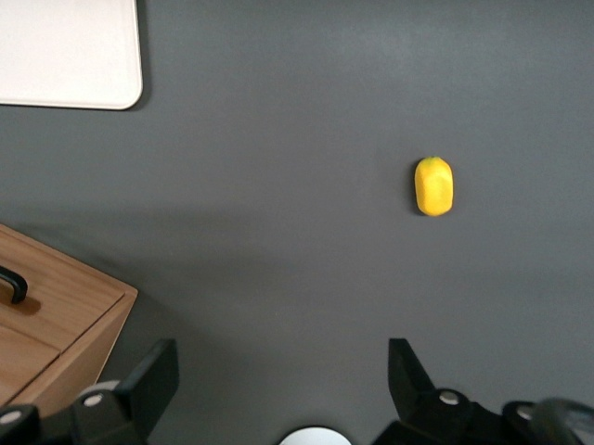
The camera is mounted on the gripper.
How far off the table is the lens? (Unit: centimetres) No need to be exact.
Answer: 50 centimetres.
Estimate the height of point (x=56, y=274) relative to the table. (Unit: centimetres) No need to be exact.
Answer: 5 centimetres.
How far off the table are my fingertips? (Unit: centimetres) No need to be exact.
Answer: 37 centimetres.
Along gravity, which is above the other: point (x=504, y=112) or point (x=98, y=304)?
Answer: Point (x=98, y=304).
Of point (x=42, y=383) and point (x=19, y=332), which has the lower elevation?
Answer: Point (x=19, y=332).
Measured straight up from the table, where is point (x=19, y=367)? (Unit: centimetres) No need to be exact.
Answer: 20 centimetres.
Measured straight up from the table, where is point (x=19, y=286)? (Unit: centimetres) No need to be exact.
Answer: 13 centimetres.
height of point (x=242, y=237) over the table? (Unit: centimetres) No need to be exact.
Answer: 0 centimetres.
